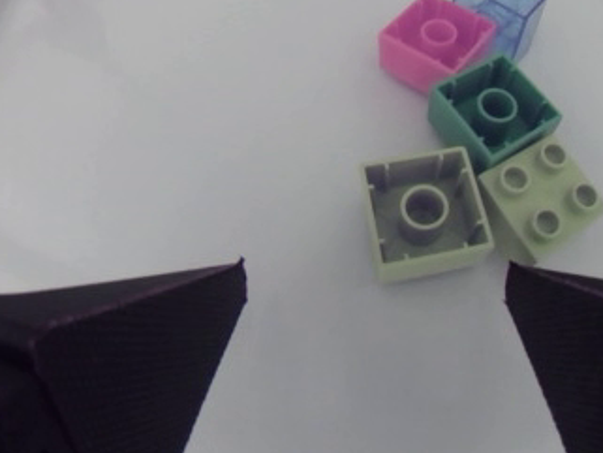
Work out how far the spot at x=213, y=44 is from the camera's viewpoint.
Its depth is about 7.0 inches.
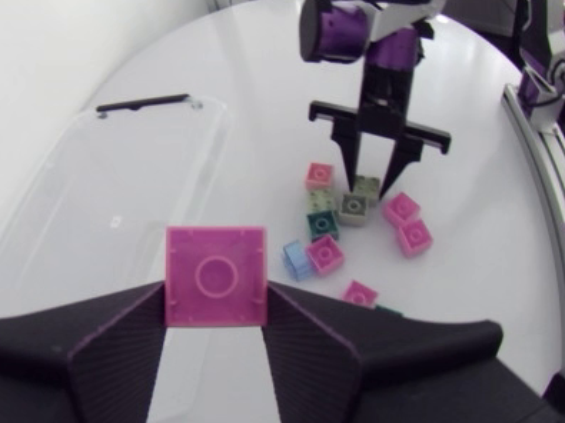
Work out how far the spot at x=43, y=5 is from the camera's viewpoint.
Its depth is about 17.6 inches.
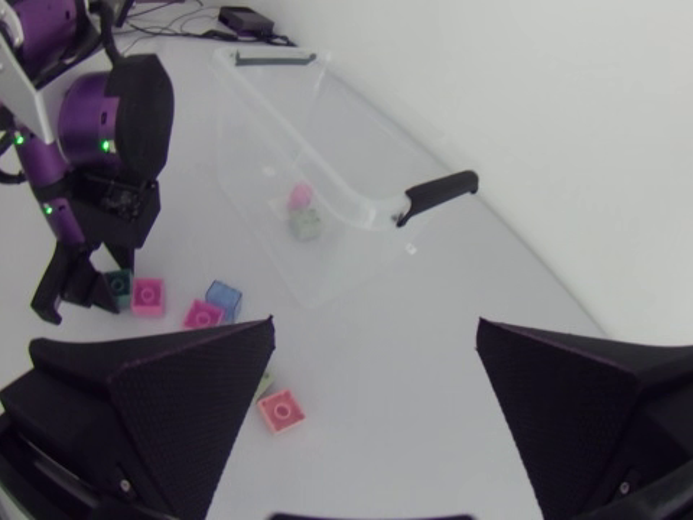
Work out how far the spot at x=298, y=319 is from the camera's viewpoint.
Its depth is about 13.3 inches.
